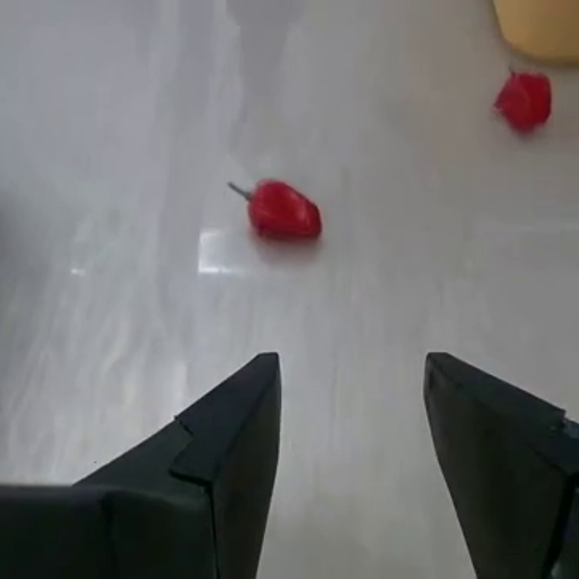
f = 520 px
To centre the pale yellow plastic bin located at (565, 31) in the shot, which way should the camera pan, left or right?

right

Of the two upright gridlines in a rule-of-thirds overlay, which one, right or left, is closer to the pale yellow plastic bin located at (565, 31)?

right

